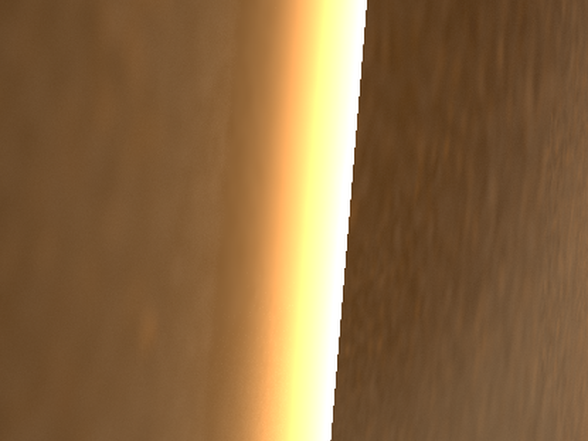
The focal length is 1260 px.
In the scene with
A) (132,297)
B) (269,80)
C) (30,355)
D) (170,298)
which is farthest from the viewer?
(269,80)

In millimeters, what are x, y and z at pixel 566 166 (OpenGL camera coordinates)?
(483, 95, -2202)

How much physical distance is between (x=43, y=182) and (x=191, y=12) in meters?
0.21

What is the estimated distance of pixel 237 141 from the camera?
0.97 metres

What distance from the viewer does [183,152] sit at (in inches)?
34.6

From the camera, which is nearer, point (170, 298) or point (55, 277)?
point (55, 277)

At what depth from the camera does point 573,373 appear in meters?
2.54

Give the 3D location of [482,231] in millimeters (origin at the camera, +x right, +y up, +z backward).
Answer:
(238, -14, -1574)

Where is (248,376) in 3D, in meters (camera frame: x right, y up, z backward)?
(-0.04, -0.13, -1.05)

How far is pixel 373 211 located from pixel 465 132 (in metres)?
0.35

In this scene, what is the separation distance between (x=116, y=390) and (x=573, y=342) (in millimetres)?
1811

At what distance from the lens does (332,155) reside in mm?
1204

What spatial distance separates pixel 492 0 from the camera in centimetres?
150

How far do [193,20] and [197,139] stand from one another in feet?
0.28

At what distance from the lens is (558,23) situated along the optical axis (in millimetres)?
1991

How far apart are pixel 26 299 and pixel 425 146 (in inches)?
25.3

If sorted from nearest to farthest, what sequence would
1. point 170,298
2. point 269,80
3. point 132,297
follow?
point 132,297
point 170,298
point 269,80

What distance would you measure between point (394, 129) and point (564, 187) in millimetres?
1117

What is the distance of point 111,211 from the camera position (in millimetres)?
788

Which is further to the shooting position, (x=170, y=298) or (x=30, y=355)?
(x=170, y=298)

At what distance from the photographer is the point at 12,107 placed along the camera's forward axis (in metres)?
0.67

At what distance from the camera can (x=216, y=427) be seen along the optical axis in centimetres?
99
